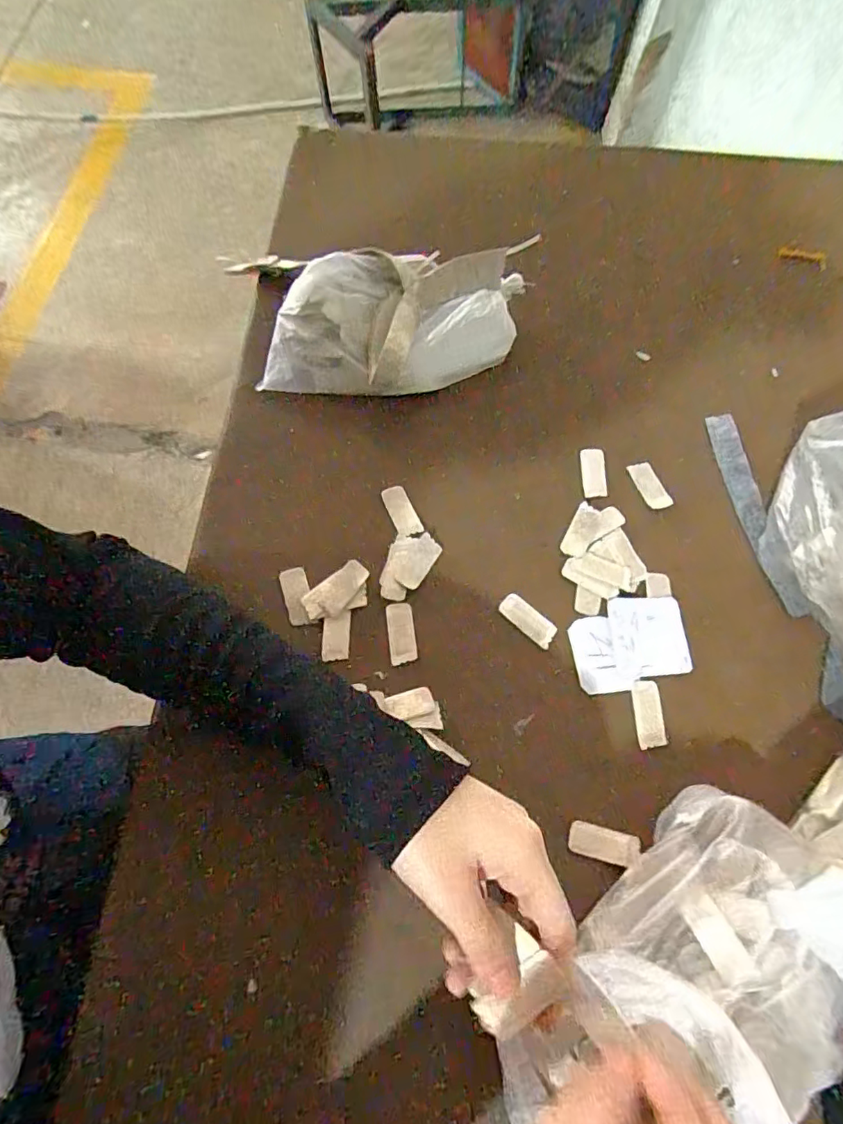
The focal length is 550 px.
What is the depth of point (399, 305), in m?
0.417
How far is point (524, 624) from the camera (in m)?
0.374
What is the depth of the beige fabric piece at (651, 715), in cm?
35.6
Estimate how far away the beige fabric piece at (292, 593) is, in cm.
37.9
